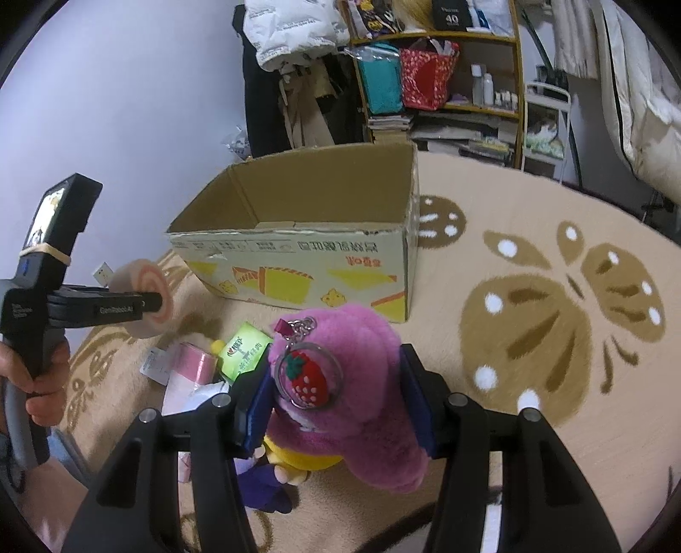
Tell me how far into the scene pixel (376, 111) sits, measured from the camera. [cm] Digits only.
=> 94.9
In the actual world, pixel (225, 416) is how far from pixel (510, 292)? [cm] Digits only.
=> 26.2
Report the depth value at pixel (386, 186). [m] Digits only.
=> 0.280
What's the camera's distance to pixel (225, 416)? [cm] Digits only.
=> 6.7
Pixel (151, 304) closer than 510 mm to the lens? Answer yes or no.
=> Yes.
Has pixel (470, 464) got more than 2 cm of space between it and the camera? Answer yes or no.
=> Yes.
